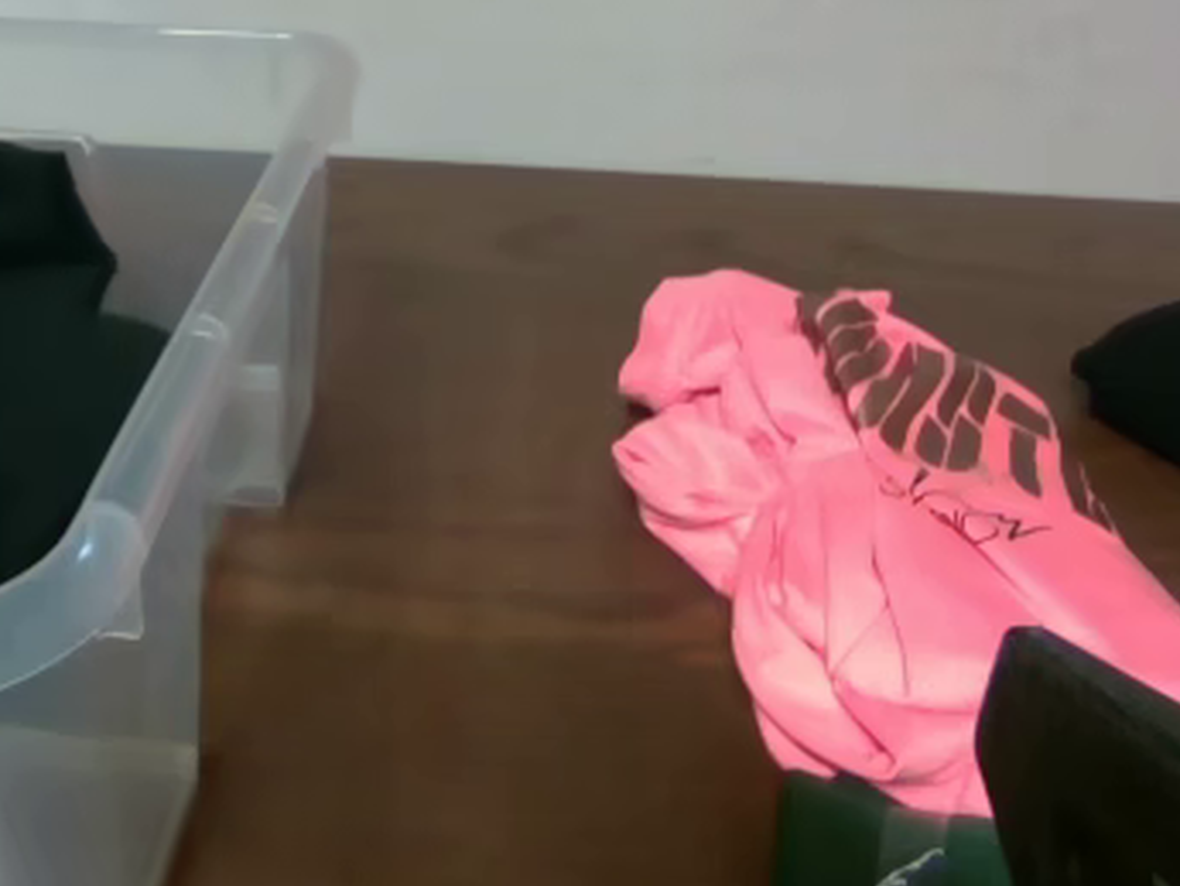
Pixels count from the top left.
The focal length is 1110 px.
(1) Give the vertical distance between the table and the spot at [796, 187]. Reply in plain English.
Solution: It's 0.0cm up.
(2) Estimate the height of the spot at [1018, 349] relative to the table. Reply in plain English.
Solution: It's 0.0cm up.
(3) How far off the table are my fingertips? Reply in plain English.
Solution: The drop is 17.1cm.
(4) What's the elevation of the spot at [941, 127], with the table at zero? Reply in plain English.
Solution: Its height is 3.5cm.
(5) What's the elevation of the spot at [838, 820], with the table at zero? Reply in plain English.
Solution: Its height is 2.7cm.
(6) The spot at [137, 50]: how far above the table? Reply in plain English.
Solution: It's 13.0cm up.
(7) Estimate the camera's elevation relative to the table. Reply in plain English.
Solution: It's 24.9cm up.
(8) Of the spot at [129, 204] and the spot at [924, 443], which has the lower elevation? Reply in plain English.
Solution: The spot at [924, 443] is lower.
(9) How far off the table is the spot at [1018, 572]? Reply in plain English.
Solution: Its height is 4.6cm.
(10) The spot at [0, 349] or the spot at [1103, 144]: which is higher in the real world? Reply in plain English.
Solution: The spot at [0, 349] is higher.
